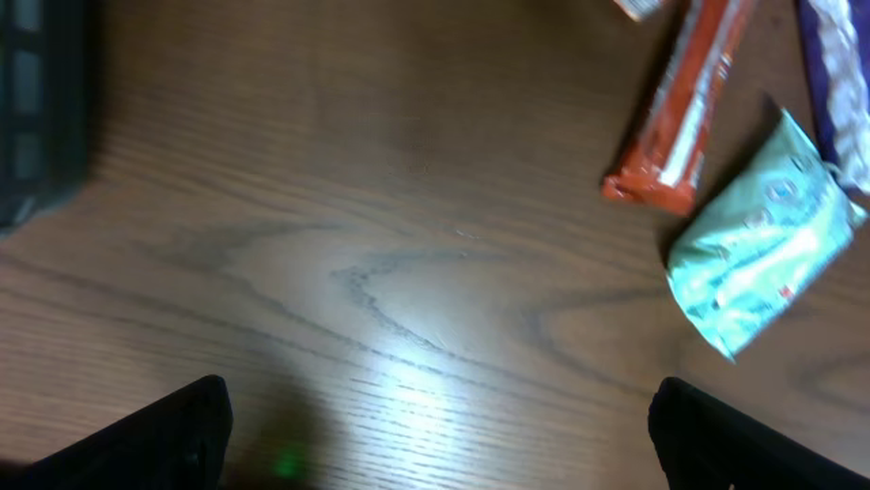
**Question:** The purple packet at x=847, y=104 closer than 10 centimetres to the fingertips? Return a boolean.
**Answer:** False

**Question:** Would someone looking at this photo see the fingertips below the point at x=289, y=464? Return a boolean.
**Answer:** False

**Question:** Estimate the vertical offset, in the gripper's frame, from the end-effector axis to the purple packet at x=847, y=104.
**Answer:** 3.7 centimetres up

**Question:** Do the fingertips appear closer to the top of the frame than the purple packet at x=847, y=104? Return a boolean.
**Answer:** False

